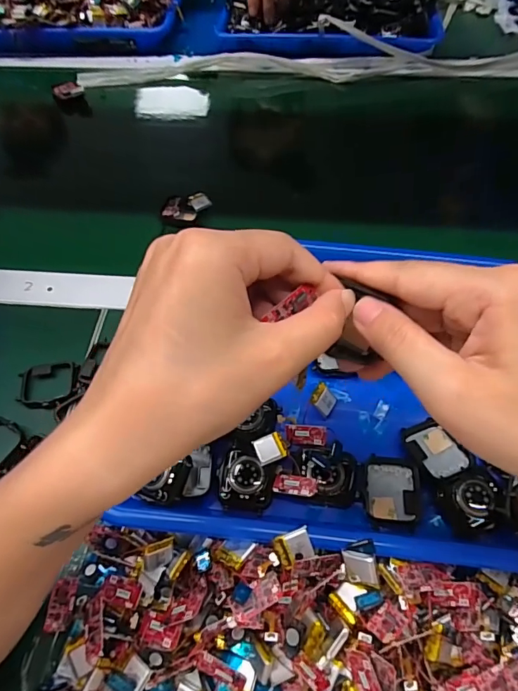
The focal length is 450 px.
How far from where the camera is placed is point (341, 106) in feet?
3.680

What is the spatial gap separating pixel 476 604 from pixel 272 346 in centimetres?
21.0

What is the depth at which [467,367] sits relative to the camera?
166 millimetres

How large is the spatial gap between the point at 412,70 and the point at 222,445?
59.3cm

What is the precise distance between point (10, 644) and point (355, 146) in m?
1.236

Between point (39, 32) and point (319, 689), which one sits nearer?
point (319, 689)

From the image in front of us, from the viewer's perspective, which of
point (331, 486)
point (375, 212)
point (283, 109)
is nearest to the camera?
point (331, 486)

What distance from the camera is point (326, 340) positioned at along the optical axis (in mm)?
179

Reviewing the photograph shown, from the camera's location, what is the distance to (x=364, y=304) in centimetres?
19.8

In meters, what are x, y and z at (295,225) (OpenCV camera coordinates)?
(0.088, -0.292, 1.097)

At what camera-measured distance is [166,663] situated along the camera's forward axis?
244mm

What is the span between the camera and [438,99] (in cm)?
113.5

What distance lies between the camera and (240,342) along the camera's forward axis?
15.8 cm

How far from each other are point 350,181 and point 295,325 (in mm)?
1179

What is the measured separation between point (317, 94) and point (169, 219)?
790 millimetres

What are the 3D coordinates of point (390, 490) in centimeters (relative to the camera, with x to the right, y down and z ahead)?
(8.8, 9.7, 30.1)

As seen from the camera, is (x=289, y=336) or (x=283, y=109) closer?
(x=289, y=336)

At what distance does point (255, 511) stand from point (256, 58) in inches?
23.77

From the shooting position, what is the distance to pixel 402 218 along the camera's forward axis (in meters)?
1.316

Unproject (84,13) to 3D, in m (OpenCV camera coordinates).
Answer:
(-0.262, -0.498, 0.676)

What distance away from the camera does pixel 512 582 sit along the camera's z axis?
27.5 cm

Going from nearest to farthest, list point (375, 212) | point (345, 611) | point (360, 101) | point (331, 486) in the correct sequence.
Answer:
point (345, 611), point (331, 486), point (360, 101), point (375, 212)
